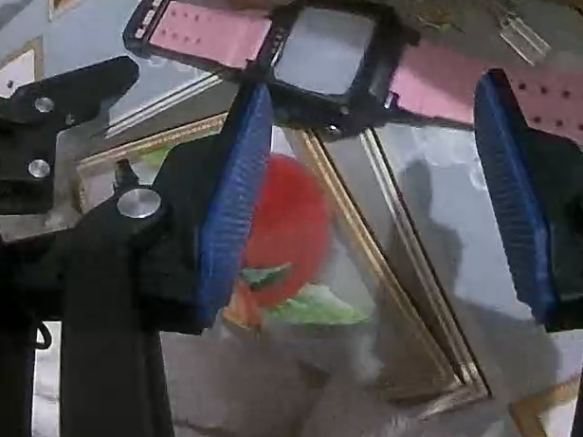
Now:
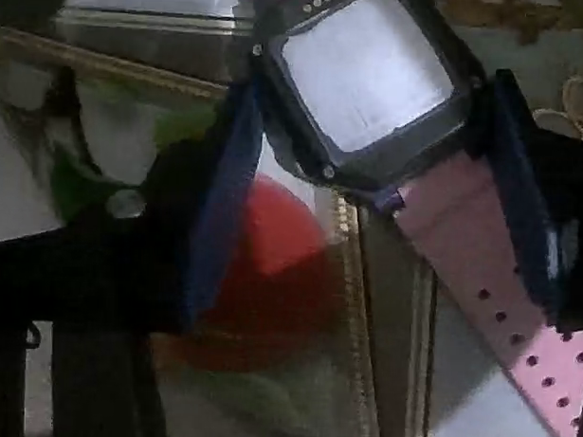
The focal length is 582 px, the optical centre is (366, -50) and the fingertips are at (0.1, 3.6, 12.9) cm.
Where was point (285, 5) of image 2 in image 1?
[260, 59]
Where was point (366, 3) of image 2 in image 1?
[299, 22]
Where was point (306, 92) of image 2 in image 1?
[297, 81]
